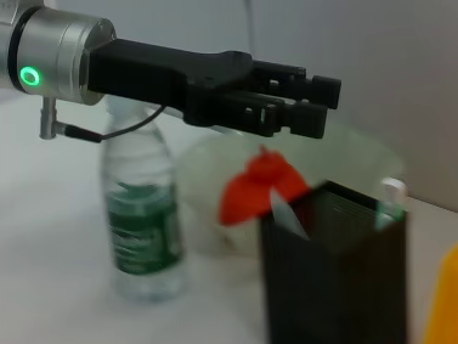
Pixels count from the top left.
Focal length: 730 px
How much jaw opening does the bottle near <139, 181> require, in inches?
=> Just about 2 in.
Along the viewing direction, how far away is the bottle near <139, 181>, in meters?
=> Close to 0.56 m.
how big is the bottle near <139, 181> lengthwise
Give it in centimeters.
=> close to 14 cm
